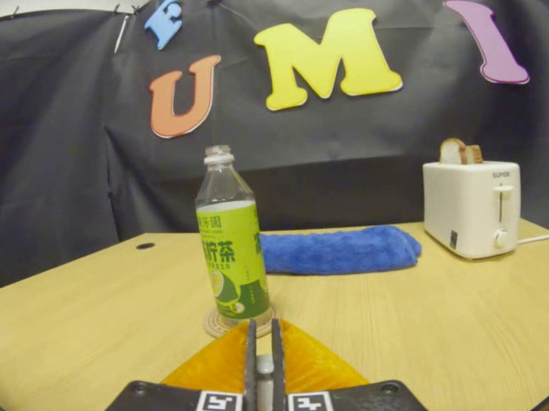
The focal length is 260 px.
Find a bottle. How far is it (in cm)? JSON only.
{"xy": [226, 204], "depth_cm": 24.0}
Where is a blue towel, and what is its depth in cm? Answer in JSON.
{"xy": [378, 248], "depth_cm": 40.8}
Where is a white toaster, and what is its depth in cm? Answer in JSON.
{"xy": [472, 192], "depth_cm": 29.2}
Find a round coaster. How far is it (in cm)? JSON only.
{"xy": [215, 326], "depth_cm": 26.6}
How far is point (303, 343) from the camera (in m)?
0.111
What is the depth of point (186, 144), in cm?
77.1
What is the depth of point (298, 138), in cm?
62.0
